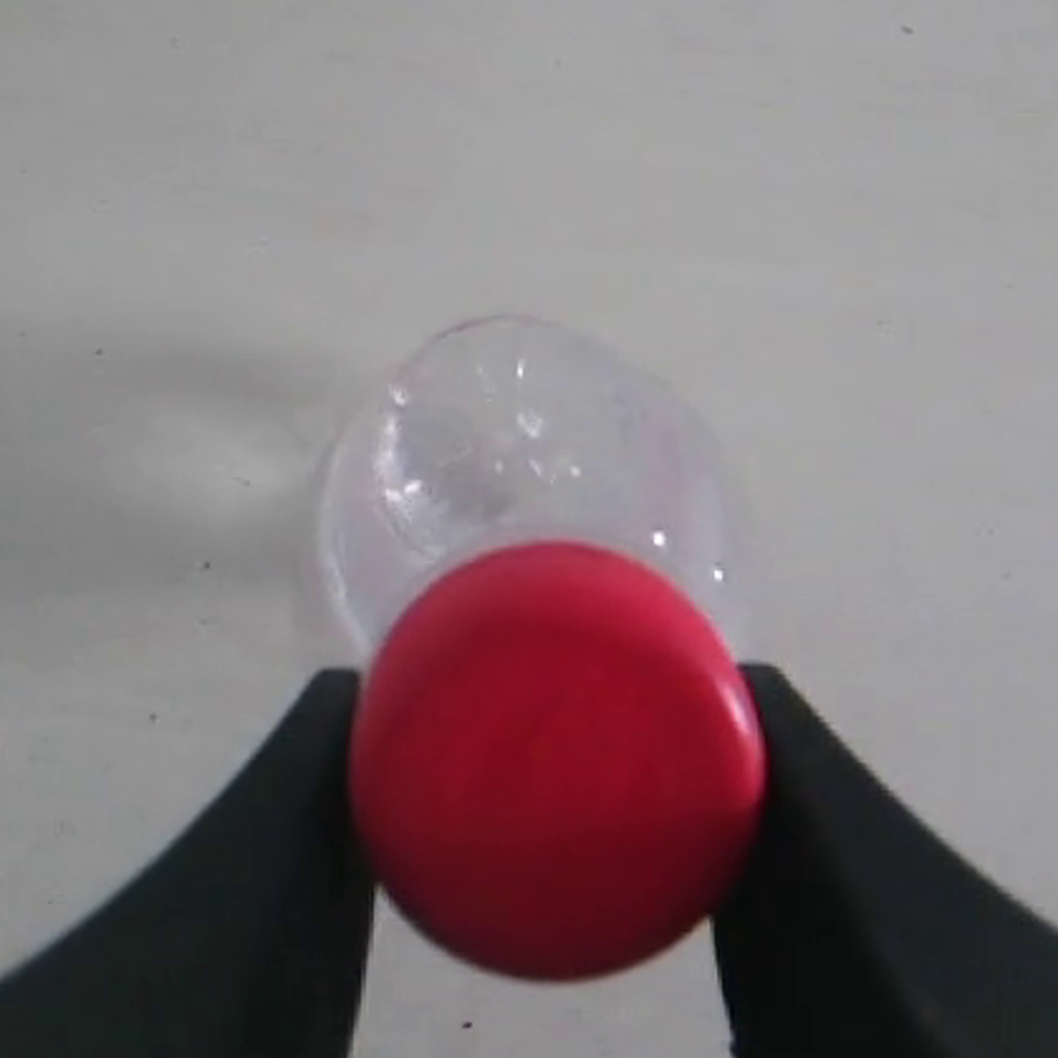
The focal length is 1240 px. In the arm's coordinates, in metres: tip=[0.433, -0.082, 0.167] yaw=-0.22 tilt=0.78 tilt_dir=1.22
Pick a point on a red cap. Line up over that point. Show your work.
Red cap: at (561, 756)
Where the gripper would land: (565, 778)
Offset right in the image ≈ -0.006 m
Offset up in the image ≈ -0.002 m
Image right, in the arm's axes = (cos(yaw), sin(yaw)) = (cos(-0.22), sin(-0.22)) = (0.976, -0.218)
Image up, in the arm's axes = (-sin(yaw), cos(yaw)) = (0.218, 0.976)
Move = offset right × image right + offset up × image up = -0.006 × (0.976, -0.218) + (-0.002) × (0.218, 0.976) = (-0.006, -0.001) m
Goal = tip + move = (0.433, -0.082) + (-0.006, -0.001) = (0.427, -0.083) m
Distance to move = √((-0.006)² + (-0.001)²) = 0.006 m
Lined up to begin with (within 0.02 m)? 0.006 < 0.02, so yes
